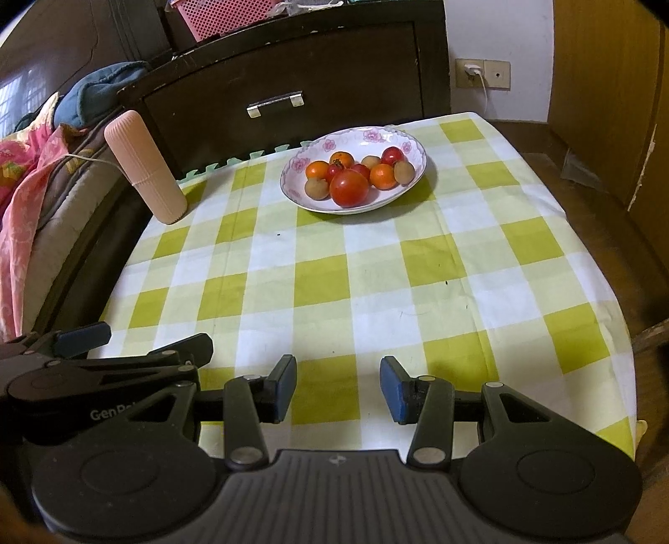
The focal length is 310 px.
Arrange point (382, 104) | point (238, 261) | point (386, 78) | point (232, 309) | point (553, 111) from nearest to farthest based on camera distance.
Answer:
point (232, 309)
point (238, 261)
point (386, 78)
point (382, 104)
point (553, 111)

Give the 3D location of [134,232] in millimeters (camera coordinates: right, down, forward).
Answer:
(-344, -98, 443)

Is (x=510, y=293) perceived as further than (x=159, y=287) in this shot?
No

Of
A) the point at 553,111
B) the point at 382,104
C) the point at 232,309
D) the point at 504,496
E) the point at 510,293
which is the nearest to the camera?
the point at 504,496

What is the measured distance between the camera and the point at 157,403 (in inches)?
2.87

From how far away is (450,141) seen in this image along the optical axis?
1.281ft

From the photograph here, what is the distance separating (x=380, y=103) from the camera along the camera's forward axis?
0.42m

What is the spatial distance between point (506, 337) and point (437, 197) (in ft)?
0.60

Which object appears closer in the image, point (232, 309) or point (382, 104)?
point (232, 309)

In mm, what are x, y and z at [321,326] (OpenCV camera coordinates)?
(-13, 32, 280)

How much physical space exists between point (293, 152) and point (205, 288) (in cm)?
26.3

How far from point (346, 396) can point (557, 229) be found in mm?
276

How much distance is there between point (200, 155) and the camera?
49.2 centimetres

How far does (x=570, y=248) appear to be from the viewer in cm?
25.3

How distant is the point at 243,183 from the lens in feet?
1.46

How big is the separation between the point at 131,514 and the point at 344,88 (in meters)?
0.51

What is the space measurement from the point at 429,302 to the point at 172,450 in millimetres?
245

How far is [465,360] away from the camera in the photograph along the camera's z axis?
0.23 meters

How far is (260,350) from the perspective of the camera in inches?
10.89

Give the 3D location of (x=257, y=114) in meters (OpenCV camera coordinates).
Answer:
(-0.124, -0.275, 0.422)

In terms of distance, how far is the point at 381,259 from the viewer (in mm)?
307

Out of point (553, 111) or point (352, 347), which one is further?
point (553, 111)

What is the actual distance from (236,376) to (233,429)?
216mm
